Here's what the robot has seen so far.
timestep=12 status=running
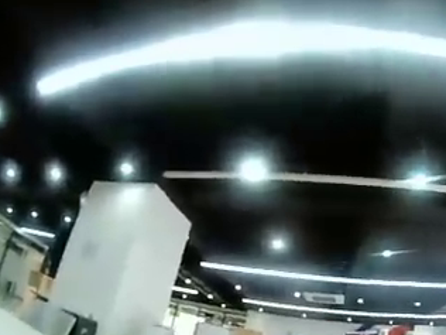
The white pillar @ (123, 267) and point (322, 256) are 3.29 m apart.
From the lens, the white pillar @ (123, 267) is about 2.78 m away.
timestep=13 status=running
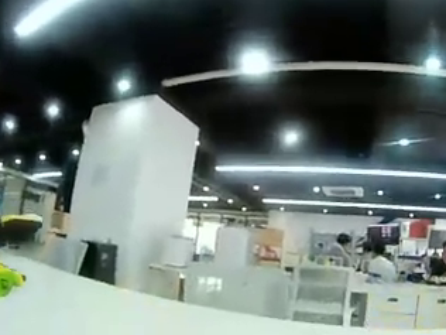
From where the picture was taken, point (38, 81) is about 3.66 m away.
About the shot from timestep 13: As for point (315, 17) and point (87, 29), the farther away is point (87, 29).
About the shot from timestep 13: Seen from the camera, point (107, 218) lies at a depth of 2.92 m.
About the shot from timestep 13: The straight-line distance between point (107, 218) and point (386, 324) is 2.73 m.
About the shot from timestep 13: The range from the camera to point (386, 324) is 1.72 m.
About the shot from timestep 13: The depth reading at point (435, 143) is 3.65 m.
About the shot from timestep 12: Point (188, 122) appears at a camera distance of 3.01 m.
